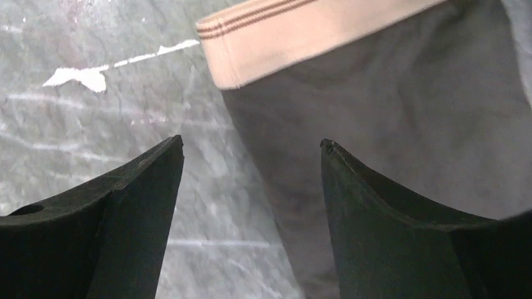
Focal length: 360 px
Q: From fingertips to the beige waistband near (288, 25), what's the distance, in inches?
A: Approx. 3.0 inches
